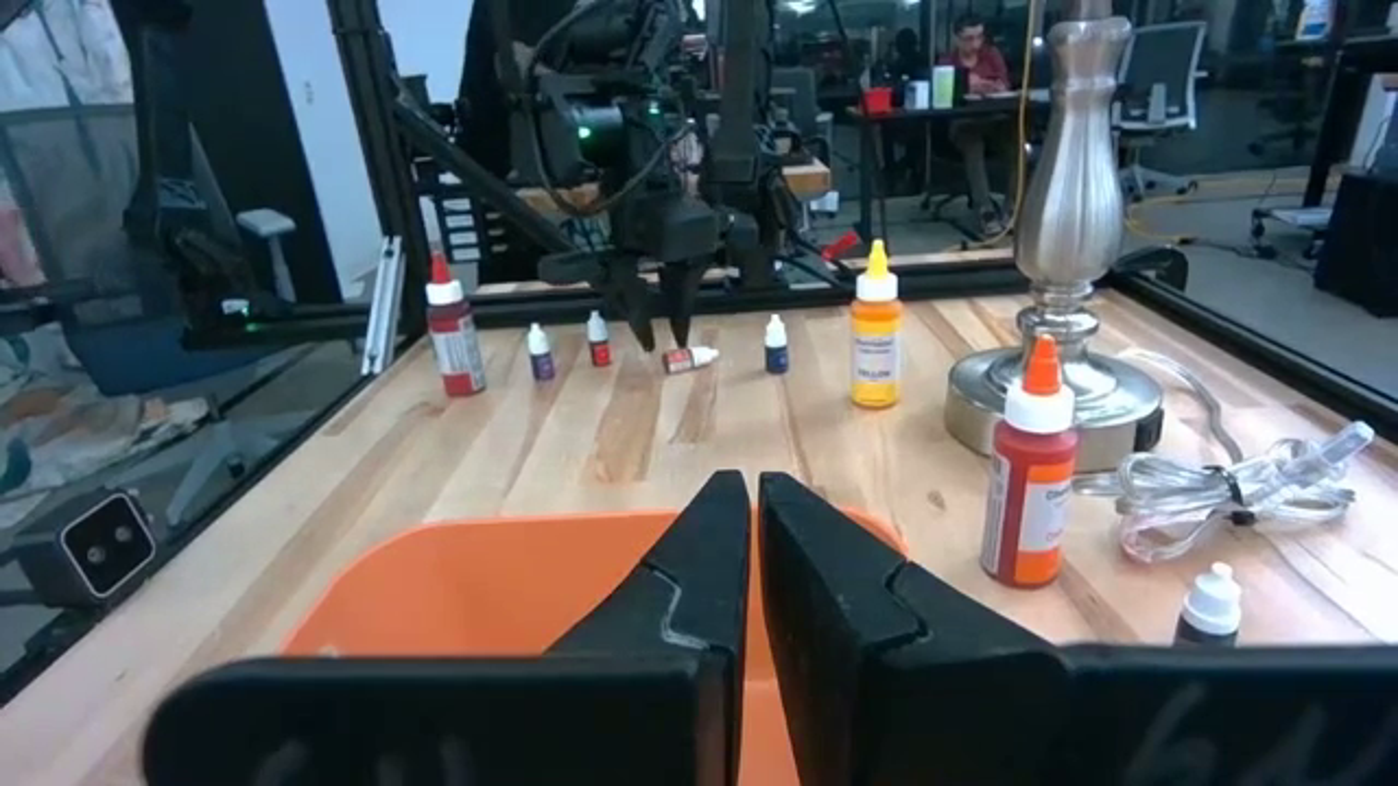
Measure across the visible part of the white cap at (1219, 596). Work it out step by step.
Physical size ≈ 2.5 cm
Opposite edges: (1202, 632), (1231, 575)
Apparent size = √((1231 − 1202)² + (632 − 575)²) = 64 px
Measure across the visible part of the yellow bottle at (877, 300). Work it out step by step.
Physical size ≈ 11.8 cm
Opposite edges: (877, 241), (877, 407)
Apparent size = 407 − 241 = 166 px
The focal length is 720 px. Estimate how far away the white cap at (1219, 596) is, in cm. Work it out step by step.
Distance from the camera = focal length × physical size ÷ apparent size = 720 × 2.5 ÷ 64 = 28.1 cm
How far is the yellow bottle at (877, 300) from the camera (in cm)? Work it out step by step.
Distance from the camera = focal length × physical size ÷ apparent size = 720 × 11.8 ÷ 166 = 51.2 cm
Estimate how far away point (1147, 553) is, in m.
0.333
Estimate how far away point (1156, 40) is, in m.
3.367
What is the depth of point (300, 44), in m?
2.300
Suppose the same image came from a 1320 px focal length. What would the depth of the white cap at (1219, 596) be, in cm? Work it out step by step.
Distance from the camera = focal length × physical size ÷ apparent size = 1320 × 2.5 ÷ 64 = 51.6 cm
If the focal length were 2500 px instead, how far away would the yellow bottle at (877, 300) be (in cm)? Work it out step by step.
Distance from the camera = focal length × physical size ÷ apparent size = 2500 × 11.8 ÷ 166 = 177.7 cm
